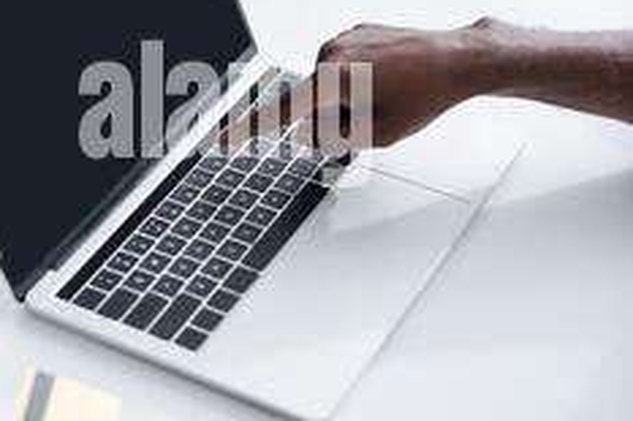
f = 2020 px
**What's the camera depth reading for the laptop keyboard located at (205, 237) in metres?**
1.28 metres.

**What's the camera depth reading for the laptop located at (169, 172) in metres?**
1.32 metres.

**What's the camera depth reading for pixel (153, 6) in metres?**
1.34 metres.

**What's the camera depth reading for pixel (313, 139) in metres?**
1.33 metres.

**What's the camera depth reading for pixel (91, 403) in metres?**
1.19 metres.

